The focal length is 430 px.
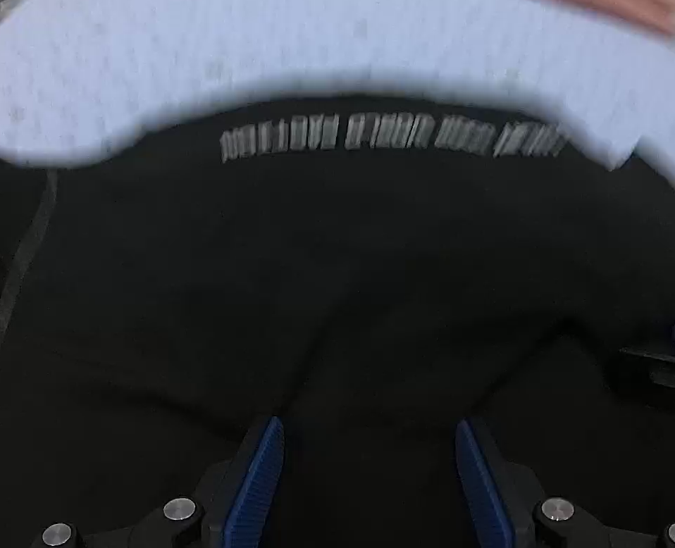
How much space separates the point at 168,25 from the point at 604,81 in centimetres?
63.3

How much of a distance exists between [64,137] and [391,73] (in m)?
0.337

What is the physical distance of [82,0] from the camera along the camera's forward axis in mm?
573

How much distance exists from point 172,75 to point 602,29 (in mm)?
888

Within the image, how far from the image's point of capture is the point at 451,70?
455 mm

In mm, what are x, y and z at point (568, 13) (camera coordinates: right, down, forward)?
(498, -604, 745)

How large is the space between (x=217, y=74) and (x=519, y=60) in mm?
395

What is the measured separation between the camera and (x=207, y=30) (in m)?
0.470

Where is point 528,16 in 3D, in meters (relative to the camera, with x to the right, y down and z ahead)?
(0.345, -0.497, 0.657)

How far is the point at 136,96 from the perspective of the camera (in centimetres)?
37.4

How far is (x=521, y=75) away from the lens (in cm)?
47.7

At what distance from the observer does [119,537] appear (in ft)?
0.220

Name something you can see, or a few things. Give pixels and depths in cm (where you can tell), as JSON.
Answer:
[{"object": "large black fabric garment", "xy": [311, 282]}, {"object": "pale blue quilted bedspread", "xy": [256, 34], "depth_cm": 46.6}]

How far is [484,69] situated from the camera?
0.469 metres

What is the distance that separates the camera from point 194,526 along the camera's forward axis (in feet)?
0.227

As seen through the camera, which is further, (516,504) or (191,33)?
(191,33)
